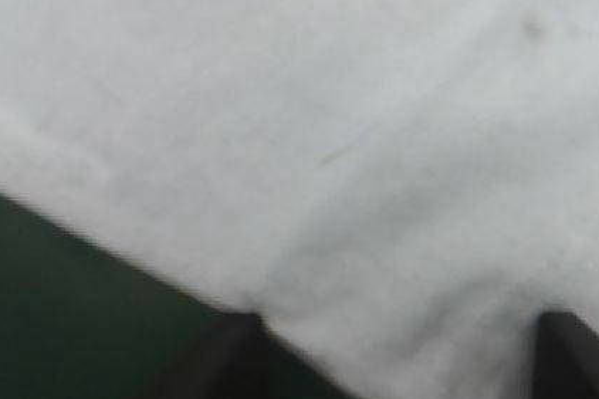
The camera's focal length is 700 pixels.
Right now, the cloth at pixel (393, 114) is 4.3 centimetres from the gripper tips.
